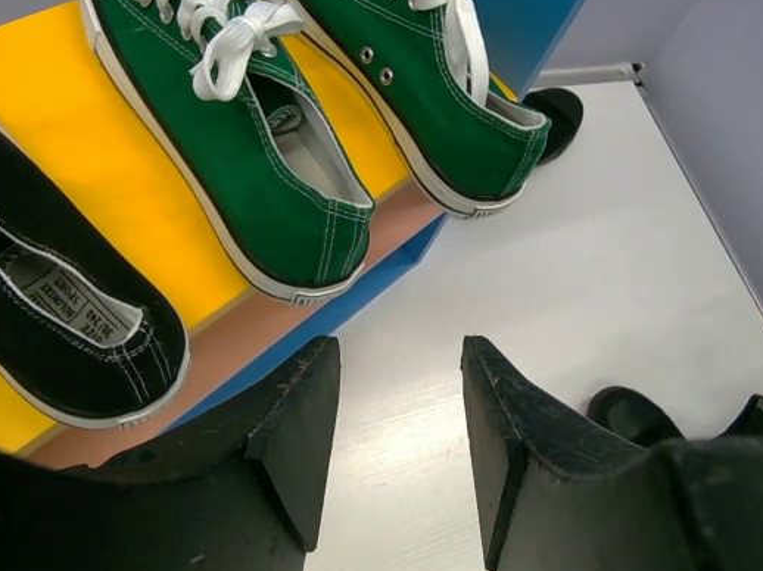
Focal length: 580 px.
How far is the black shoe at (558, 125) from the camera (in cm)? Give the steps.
True span ≈ 7.8 cm
Endpoints: (549, 89), (565, 148)
Apparent span = √((565 − 549)² + (148 − 89)²) = 61 px
Distance = focal length × true span / apparent span = 580 × 7.8 / 61 = 74.2 cm
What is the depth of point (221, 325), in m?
0.376
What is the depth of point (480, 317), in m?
0.625
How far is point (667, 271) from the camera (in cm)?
72.3
